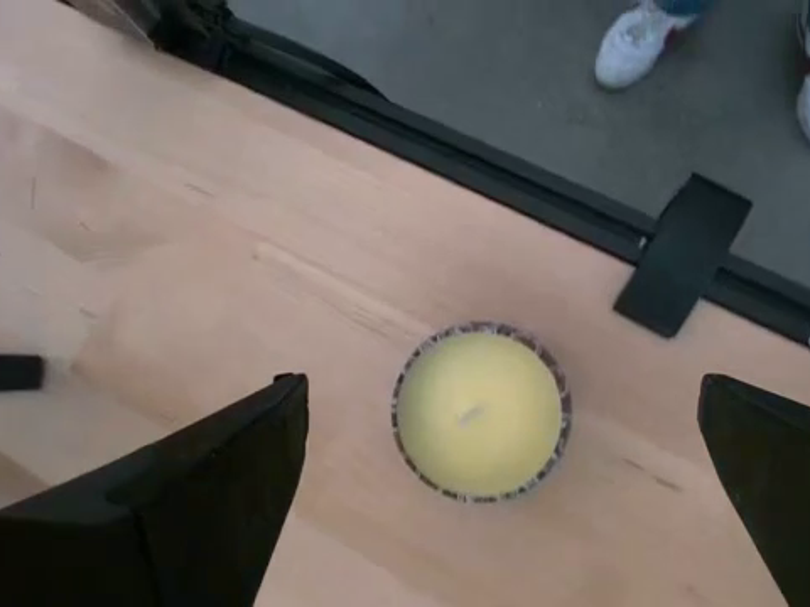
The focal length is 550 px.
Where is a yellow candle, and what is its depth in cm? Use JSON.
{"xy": [481, 398], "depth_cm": 19.0}
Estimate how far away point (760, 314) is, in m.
0.209
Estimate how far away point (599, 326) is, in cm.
21.7
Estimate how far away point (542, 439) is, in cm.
18.3
